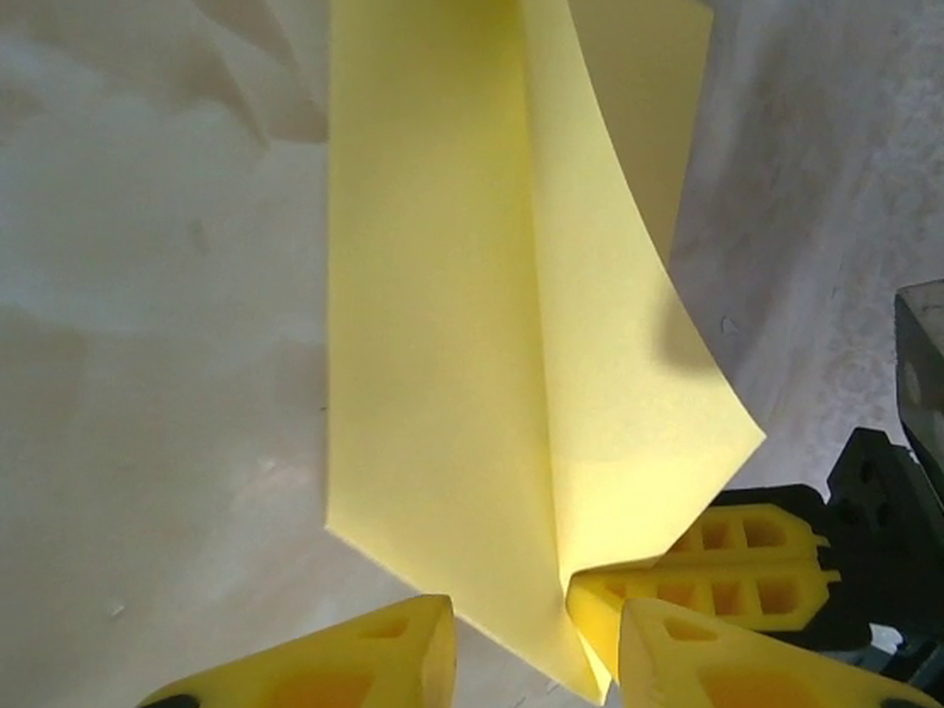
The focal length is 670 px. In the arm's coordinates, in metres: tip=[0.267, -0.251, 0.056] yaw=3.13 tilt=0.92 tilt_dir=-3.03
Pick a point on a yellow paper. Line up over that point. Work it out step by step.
Yellow paper: pixel (537, 421)
Spot straight below the gripper: (353, 529)
Offset right in the image ≈ 0.050 m
Offset up in the image ≈ 0.005 m
Image right, in the arm's axes = (cos(yaw), sin(yaw)) = (cos(3.13), sin(3.13)) = (-1.000, 0.012)
Image up, in the arm's axes = (-sin(yaw), cos(yaw)) = (-0.012, -1.000)
Move = offset right × image right + offset up × image up = 0.050 × (-1.000, 0.012) + 0.005 × (-0.012, -1.000) = (-0.050, -0.004) m
Target = tip + move = (0.267, -0.251) + (-0.050, -0.004) = (0.217, -0.255) m
Distance to move = √((-0.050)² + (-0.004)²) = 0.050 m
Lined up already (within 0.02 m)? 0.050 ≥ 0.02, so no
